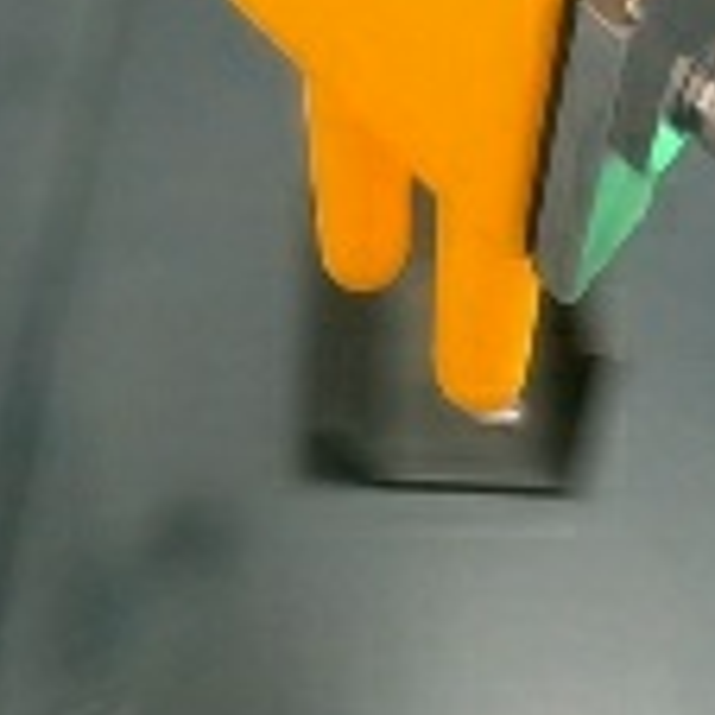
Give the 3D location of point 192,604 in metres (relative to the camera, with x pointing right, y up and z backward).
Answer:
(-0.062, -0.069, -0.378)

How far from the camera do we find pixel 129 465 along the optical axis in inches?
15.84

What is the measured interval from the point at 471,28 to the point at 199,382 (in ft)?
1.023

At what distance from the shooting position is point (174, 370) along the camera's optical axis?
0.422 meters

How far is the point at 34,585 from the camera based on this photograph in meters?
0.380

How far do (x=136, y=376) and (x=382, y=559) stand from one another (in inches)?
4.75

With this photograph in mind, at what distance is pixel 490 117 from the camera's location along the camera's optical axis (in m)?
0.128

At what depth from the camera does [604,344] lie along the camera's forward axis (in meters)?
0.347

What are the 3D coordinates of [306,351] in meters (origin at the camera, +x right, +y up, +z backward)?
(-0.022, 0.003, -0.427)

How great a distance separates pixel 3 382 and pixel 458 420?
0.184 m

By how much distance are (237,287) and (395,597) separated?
129 mm

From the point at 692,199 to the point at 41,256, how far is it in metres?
0.301

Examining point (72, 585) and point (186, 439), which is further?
point (186, 439)

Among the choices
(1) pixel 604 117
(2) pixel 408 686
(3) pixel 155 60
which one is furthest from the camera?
(3) pixel 155 60

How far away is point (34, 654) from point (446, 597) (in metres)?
0.153

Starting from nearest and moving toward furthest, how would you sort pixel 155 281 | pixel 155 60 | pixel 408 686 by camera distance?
pixel 408 686, pixel 155 281, pixel 155 60

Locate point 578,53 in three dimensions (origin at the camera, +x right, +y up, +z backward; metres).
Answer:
(0.025, 0.026, -0.111)

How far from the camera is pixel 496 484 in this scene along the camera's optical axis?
1.299 feet

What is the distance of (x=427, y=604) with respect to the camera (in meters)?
0.380

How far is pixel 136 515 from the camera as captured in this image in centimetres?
39.3

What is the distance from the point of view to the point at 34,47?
0.460m

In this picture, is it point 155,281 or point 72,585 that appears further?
point 155,281

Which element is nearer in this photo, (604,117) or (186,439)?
(604,117)
